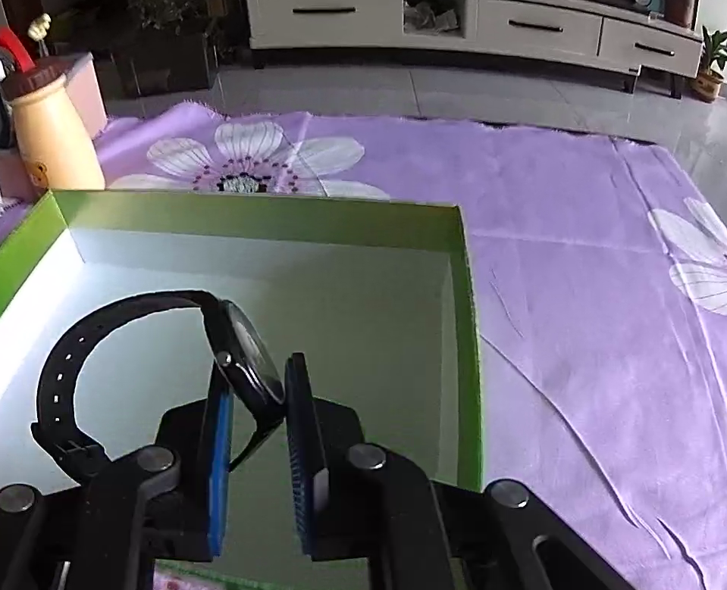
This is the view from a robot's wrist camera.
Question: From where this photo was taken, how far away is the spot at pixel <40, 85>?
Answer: 28.1 cm

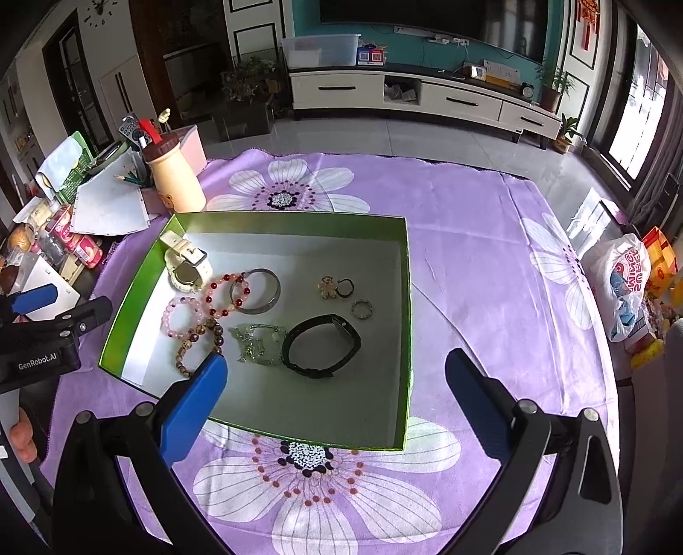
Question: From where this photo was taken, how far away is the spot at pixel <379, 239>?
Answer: 27.3 cm

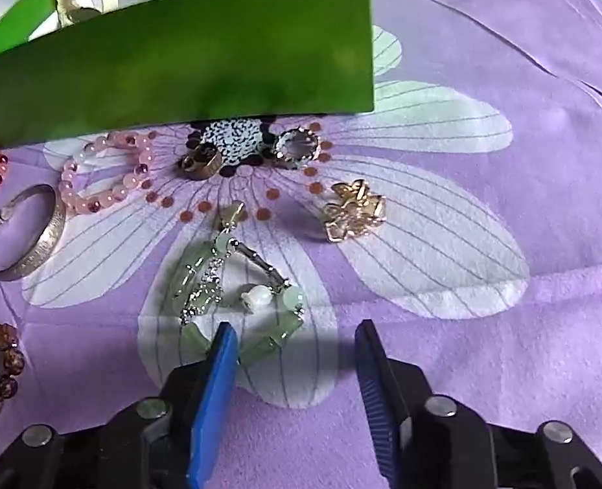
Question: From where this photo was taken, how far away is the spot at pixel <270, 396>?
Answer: 12.6 cm

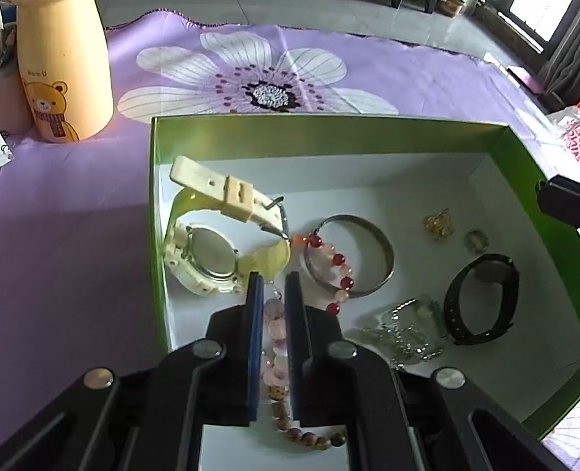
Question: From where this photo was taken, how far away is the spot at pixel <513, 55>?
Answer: 198.2 cm

